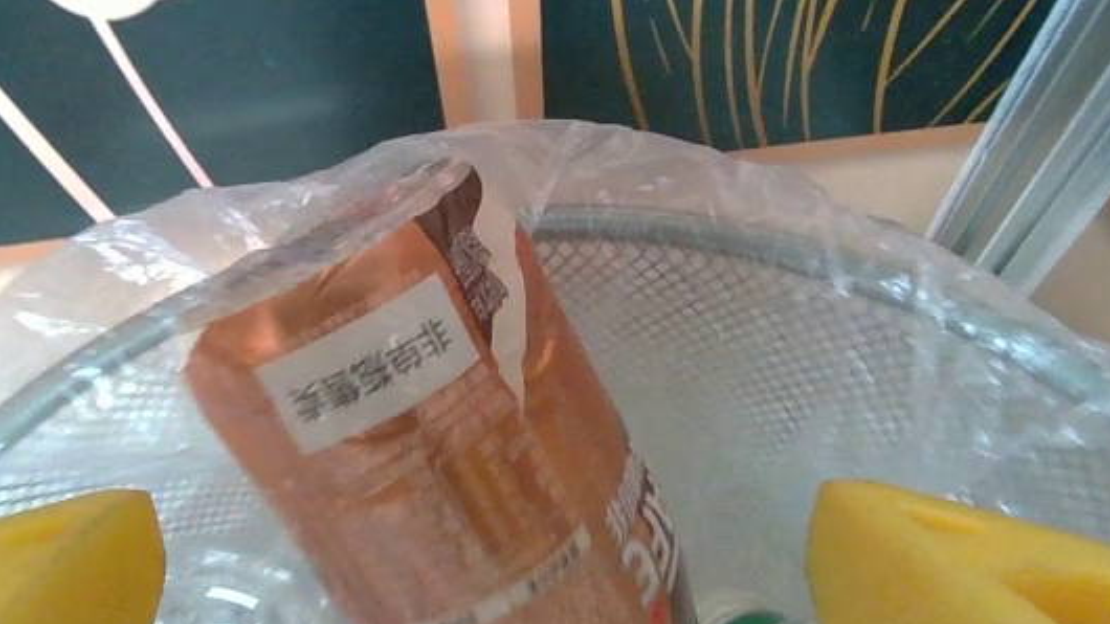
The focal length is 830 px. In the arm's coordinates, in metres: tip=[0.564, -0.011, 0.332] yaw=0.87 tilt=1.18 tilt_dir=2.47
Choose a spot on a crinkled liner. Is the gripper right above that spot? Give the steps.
Crinkled liner: at (780, 262)
Where the gripper would land: (500, 605)
Error right in the picture ≈ 0.052 m
Error up in the picture ≈ 0.057 m
Picture right, in the arm's axes = (cos(yaw), sin(yaw)) = (cos(0.87), sin(0.87)) = (0.645, 0.764)
Picture up, in the arm's axes = (-sin(yaw), cos(yaw)) = (-0.764, 0.645)
Move = error right × picture right + error up × picture up = 0.052 × (0.645, 0.764) + 0.057 × (-0.764, 0.645) = (-0.010, 0.076) m
Target = tip + move = (0.564, -0.011) + (-0.010, 0.076) = (0.554, 0.065) m
Length of the move = √((-0.010)² + 0.076²) = 0.077 m
Lined up (within 0.02 m)? 0.077 ≥ 0.02, so no
